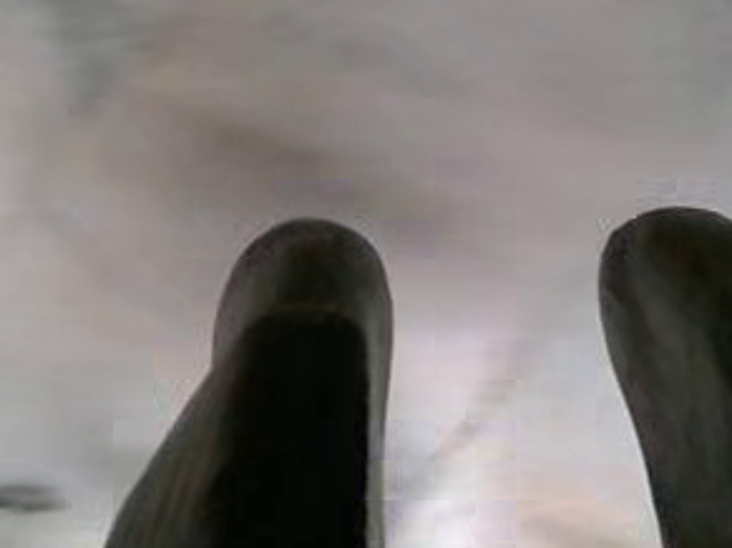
Camera-to-surface at (x=202, y=3) range (centimeters)? Just the number.
71.5
checking depth order, the surface at (x=519, y=483) or the surface at (x=184, y=423) nearer the camera?
surface at (x=184, y=423)
How far is it from the surface at (x=519, y=483) over to the surface at (x=36, y=285) (centimeters)? Just the number.
34.8
Checking: how far is the surface at (x=54, y=64) from my camera right now (centimeters)? Just the number.
70.0
